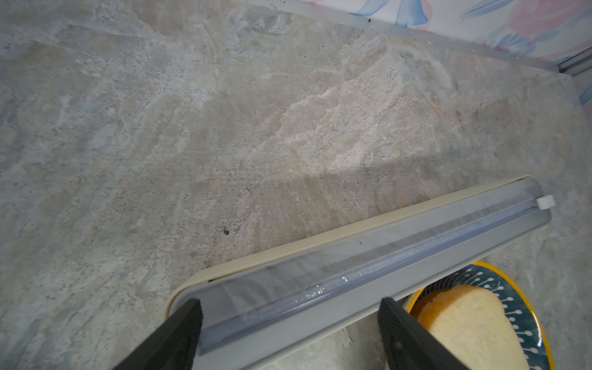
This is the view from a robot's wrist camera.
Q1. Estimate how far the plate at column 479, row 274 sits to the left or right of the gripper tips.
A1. 0.194 metres to the right, approximately.

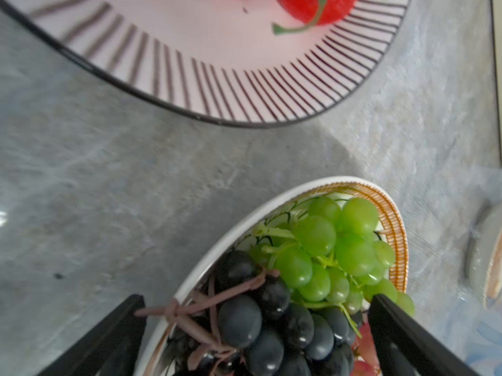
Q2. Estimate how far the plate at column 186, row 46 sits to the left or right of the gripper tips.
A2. 0.029 metres to the left, approximately.

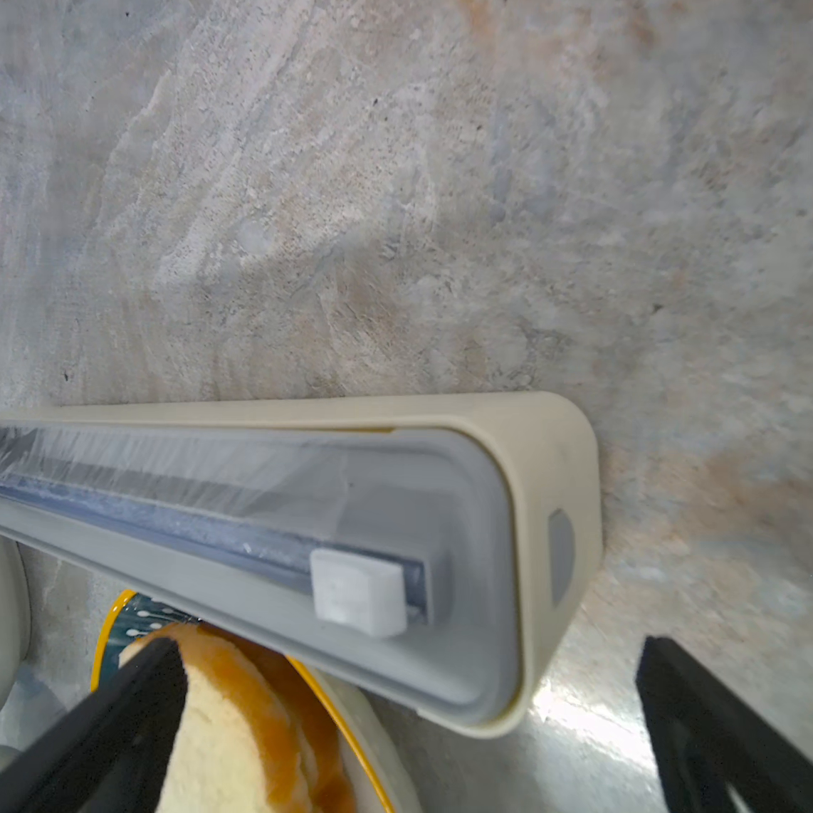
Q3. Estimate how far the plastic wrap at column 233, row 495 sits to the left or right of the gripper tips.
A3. 0.046 metres to the left, approximately.

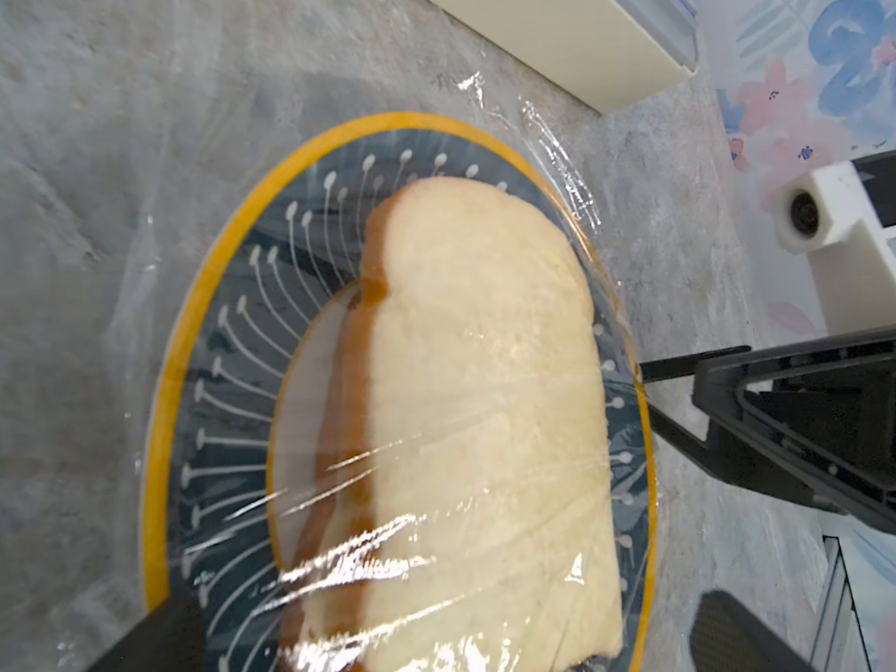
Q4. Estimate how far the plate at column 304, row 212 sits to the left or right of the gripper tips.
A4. 0.034 metres to the left, approximately.

